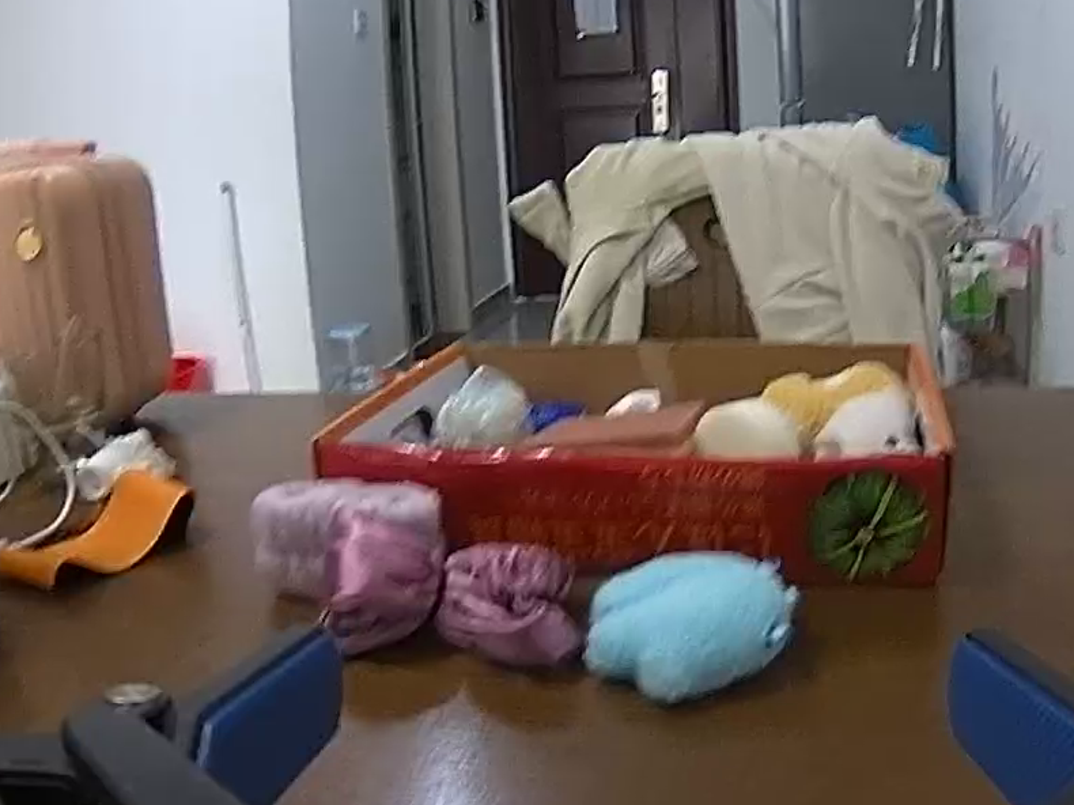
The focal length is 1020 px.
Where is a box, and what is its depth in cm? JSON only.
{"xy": [612, 509], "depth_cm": 49.2}
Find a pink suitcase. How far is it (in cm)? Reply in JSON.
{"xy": [37, 245], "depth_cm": 67.5}
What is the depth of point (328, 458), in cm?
51.5
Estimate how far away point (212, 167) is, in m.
2.86
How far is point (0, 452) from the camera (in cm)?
63.8
